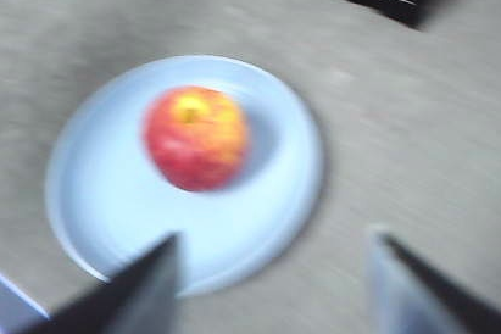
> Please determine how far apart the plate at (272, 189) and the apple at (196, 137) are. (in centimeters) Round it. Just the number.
9
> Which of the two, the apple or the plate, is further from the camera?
plate
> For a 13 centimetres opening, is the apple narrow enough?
yes
